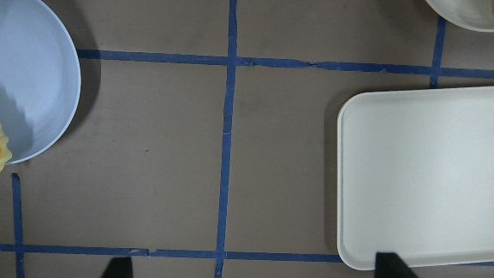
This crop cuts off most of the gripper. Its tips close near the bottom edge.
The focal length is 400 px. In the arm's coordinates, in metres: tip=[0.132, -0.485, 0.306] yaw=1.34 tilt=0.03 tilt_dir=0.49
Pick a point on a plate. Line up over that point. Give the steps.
Plate: at (15, 42)
Where the gripper would land: (227, 138)
Gap right in the picture ≈ -0.235 m
Gap up in the picture ≈ 0.115 m
Picture right, in the arm's axes = (cos(yaw), sin(yaw)) = (cos(1.34), sin(1.34)) = (0.229, 0.973)
Picture up, in the arm's axes = (-sin(yaw), cos(yaw)) = (-0.973, 0.229)
Move = gap right × picture right + gap up × picture up = -0.235 × (0.229, 0.973) + 0.115 × (-0.973, 0.229) = (-0.166, -0.202) m
Goal = tip + move = (0.132, -0.485) + (-0.166, -0.202) = (-0.034, -0.687) m
Length of the move = √((-0.166)² + (-0.202)²) = 0.261 m
Lined up already (within 0.02 m)? 0.261 ≥ 0.02, so no
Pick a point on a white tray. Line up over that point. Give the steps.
White tray: at (417, 149)
Where the gripper would land: (227, 138)
Gap right in the picture ≈ 0.229 m
Gap up in the picture ≈ -0.017 m
Picture right, in the arm's axes = (cos(yaw), sin(yaw)) = (cos(1.34), sin(1.34)) = (0.229, 0.973)
Picture up, in the arm's axes = (-sin(yaw), cos(yaw)) = (-0.973, 0.229)
Move = gap right × picture right + gap up × picture up = 0.229 × (0.229, 0.973) + (-0.017) × (-0.973, 0.229) = (0.069, 0.219) m
Goal = tip + move = (0.132, -0.485) + (0.069, 0.219) = (0.201, -0.266) m
Length of the move = √(0.069² + 0.219²) = 0.230 m
Lined up already (within 0.02 m)? 0.230 ≥ 0.02, so no
